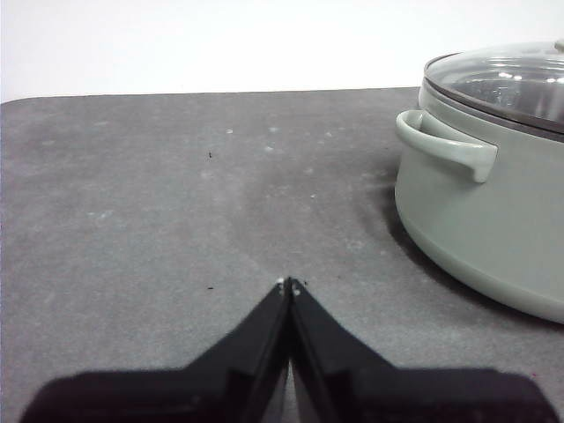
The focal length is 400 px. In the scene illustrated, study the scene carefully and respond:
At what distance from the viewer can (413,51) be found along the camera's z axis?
0.783 m

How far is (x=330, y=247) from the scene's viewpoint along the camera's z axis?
0.352 metres

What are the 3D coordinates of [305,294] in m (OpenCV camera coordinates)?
(0.005, 0.024, 0.115)

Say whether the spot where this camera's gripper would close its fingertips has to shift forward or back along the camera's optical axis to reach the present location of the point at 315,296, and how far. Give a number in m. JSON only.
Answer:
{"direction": "forward", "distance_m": 0.167}

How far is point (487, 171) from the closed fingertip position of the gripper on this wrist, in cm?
17.2

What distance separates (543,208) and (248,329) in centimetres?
20.9

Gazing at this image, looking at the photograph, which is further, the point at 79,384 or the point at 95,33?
the point at 95,33

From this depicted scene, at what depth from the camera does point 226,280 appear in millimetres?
311

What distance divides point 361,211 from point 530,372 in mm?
199

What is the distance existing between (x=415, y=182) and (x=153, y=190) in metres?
0.270

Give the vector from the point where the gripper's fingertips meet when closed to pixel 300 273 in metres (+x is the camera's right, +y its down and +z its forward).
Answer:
(0.009, 0.023, 0.188)

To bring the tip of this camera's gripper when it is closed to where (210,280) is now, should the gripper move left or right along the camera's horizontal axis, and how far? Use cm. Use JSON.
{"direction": "left", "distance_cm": 6.1}

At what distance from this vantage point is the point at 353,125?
613mm

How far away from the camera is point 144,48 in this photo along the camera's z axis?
2.280 ft

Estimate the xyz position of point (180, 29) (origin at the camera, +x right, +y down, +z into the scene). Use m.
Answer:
(-0.185, -0.313, 0.689)

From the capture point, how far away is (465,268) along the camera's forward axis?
279mm

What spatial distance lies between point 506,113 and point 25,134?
58.8 centimetres

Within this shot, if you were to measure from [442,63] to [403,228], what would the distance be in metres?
0.148

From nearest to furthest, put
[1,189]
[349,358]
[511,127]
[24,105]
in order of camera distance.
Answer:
1. [349,358]
2. [511,127]
3. [1,189]
4. [24,105]

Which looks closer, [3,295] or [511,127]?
[511,127]

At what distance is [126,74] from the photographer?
710mm

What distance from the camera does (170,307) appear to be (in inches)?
11.30

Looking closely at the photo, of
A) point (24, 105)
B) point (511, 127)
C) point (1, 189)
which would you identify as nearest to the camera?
point (511, 127)

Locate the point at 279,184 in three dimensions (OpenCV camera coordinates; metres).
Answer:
(-0.010, -0.031, 0.447)

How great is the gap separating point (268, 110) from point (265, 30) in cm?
16.3

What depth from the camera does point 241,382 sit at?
0.063 m

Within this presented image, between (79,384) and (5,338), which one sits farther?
(5,338)
